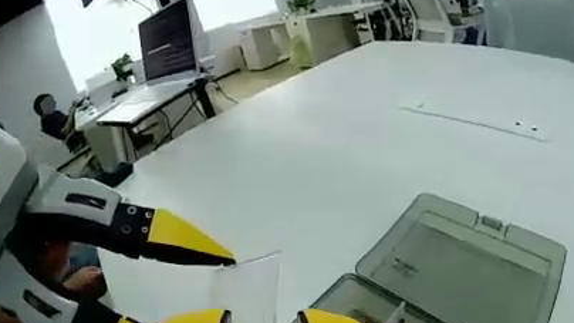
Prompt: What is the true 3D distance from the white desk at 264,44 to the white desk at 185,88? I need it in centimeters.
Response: ~408 cm.

